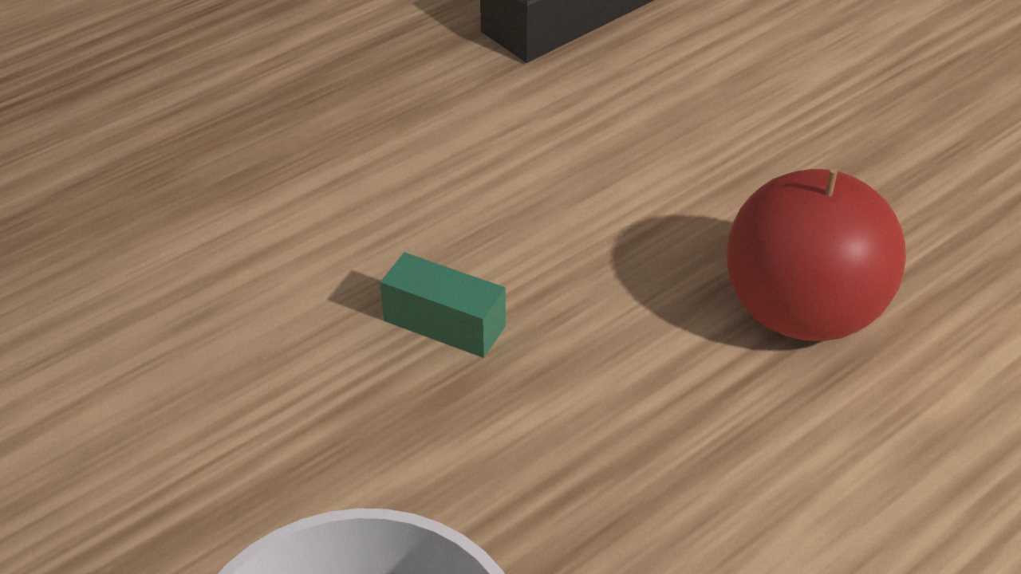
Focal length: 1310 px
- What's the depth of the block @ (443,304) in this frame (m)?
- 0.456 meters
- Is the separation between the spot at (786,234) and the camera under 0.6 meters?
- yes
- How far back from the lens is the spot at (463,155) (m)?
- 0.546 meters
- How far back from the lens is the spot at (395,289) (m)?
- 0.463 meters
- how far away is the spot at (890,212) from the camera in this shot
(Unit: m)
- 0.447 meters
